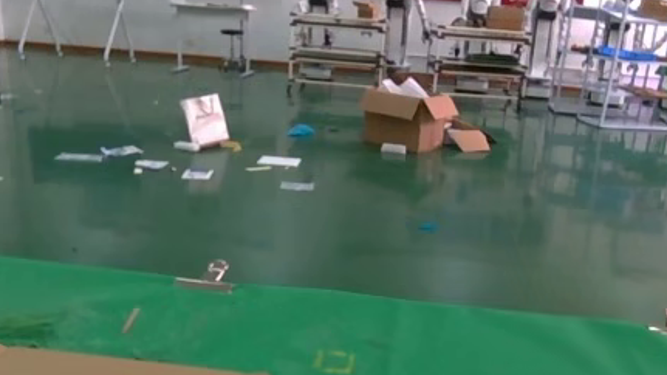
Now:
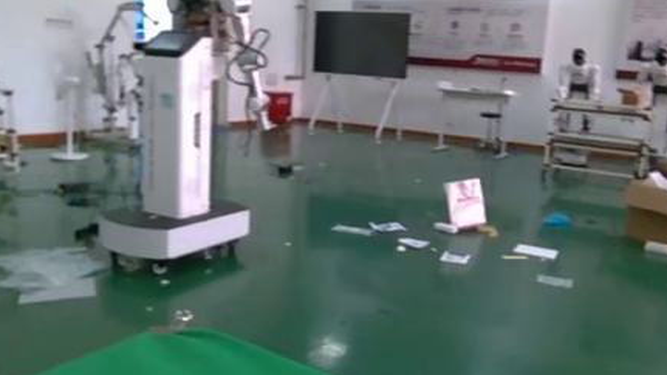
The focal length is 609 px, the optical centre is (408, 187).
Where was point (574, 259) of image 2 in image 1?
[318, 166]
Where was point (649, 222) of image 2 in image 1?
[383, 126]
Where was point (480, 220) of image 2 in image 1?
[223, 136]
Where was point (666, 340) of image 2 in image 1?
[398, 226]
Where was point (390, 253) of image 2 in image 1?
[127, 177]
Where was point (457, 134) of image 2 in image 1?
[197, 53]
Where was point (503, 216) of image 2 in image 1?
[255, 135]
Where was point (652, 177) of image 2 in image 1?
[384, 84]
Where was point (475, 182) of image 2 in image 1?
[214, 97]
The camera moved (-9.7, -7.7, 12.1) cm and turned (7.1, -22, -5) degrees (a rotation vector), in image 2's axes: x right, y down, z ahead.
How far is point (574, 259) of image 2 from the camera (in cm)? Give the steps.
In image 1: (318, 166)
Lens distortion: small
With the camera's turn undone = (318, 166) rotated by (-7.1, 22, 5) degrees = (554, 245)
Disparity in x = 554 − 574 = -20 px
Pixels from centre = 554 − 408 = 146 px
Depth = (focal length × move right − pixels from centre × move ahead) / disparity = (609 × (-9.7) − 146 × 12.1) / (-20) = (-5907.3 − 1766.6) / (-20) = -7673.9 / (-20) = 383.7 cm
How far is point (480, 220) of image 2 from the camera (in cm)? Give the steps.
In image 1: (223, 136)
Lens distortion: small
With the camera's turn undone = (223, 136) rotated by (-7.1, 22, 5) degrees = (464, 208)
Disparity in x = 464 − 480 = -16 px
Pixels from centre = 464 − 408 = 56 px
Depth = (focal length × move right − pixels from centre × move ahead) / disparity = (609 × (-9.7) − 56 × 12.1) / (-16) = (-5907.3 − 677.6) / (-16) = -6584.9 / (-16) = 411.6 cm
